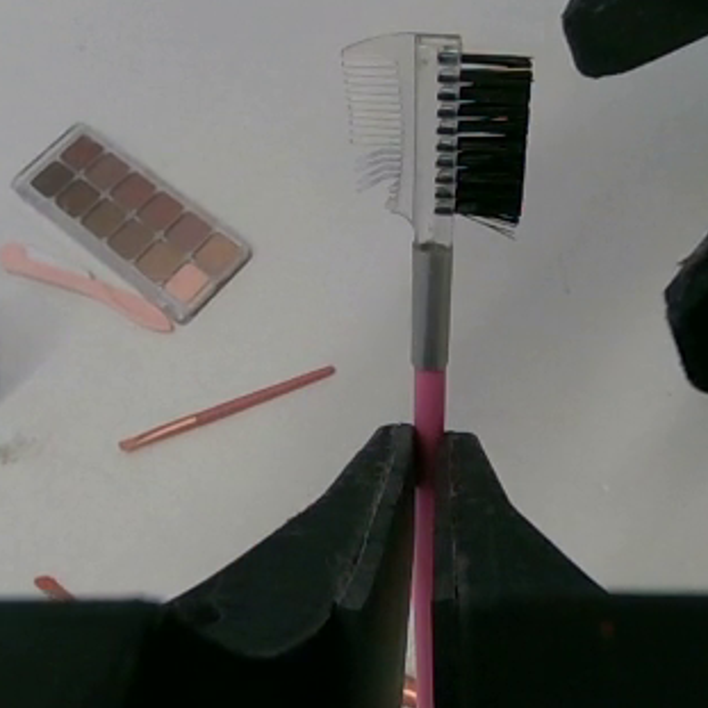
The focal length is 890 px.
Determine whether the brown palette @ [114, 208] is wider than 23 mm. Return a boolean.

True

